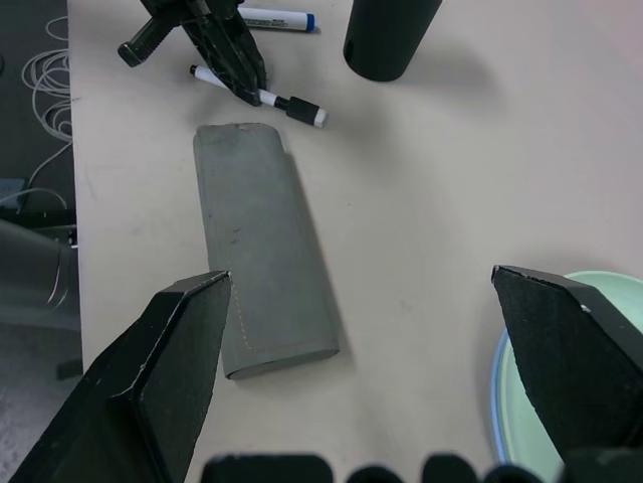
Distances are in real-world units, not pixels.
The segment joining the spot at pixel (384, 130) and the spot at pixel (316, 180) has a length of 82 millimeters.
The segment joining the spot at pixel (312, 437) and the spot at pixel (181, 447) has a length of 152 millimeters.
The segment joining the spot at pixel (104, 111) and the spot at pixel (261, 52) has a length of 136 millimeters.
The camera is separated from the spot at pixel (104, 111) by 273 millimeters.
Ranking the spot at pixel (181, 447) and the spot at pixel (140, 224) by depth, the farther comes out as the spot at pixel (140, 224).
